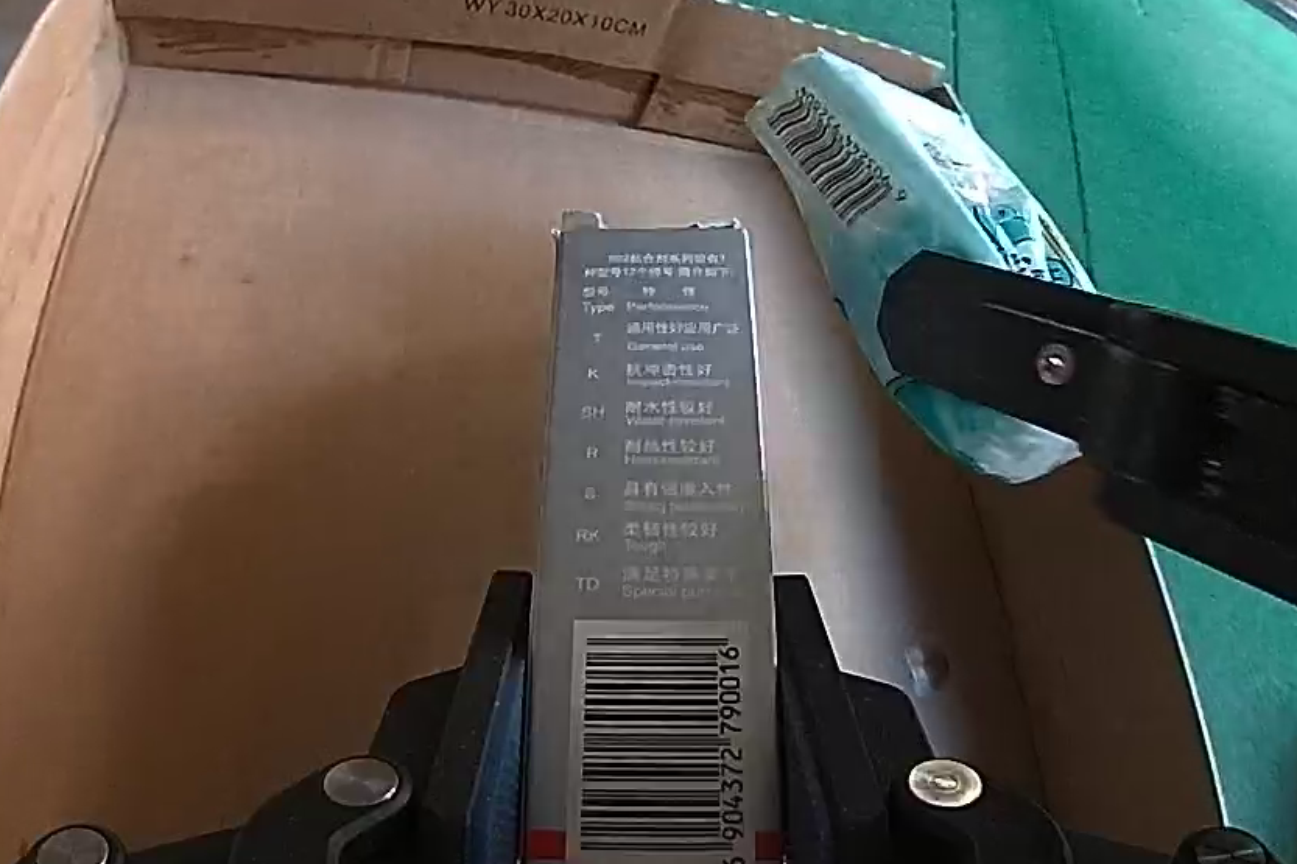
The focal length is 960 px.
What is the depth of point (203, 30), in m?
0.186
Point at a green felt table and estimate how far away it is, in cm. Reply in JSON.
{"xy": [1124, 49], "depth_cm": 37.9}
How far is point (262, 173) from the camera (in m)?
0.184
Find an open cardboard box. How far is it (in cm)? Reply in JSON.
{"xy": [35, 453], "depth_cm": 13.9}
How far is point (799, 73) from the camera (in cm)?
14.9
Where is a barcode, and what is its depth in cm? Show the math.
Position in the image: (654, 743)
Endpoints: (581, 740), (738, 740)
Size in pixels = 738 - 581 = 157 px
Actual size ~ 1.6 cm
Depth = focal length * actual size / size in pixels = 960 * 1.6 / 157 = 9.8 cm
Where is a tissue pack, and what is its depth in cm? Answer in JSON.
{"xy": [906, 235], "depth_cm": 13.4}
